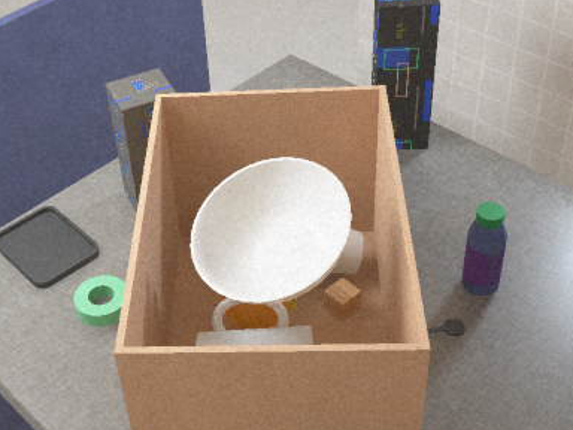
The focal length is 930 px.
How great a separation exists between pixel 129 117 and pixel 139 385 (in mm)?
416

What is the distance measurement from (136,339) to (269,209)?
0.679ft

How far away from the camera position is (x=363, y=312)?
1.094 metres

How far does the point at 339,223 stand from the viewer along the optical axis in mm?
917

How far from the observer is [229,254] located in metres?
0.948

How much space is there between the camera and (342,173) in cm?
113.2

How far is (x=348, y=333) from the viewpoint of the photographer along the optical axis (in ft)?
3.514

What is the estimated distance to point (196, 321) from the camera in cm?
108.8

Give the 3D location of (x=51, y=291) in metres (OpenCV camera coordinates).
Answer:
(-0.289, 0.095, 1.132)

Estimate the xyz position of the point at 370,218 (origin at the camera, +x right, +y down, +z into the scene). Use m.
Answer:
(0.105, 0.004, 1.182)

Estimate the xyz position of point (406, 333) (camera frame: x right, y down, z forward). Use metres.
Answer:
(0.109, 0.109, 0.875)

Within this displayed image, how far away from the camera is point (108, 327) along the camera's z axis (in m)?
1.087

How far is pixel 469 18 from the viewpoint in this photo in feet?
4.804

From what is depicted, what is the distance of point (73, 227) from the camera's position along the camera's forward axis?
1.205m
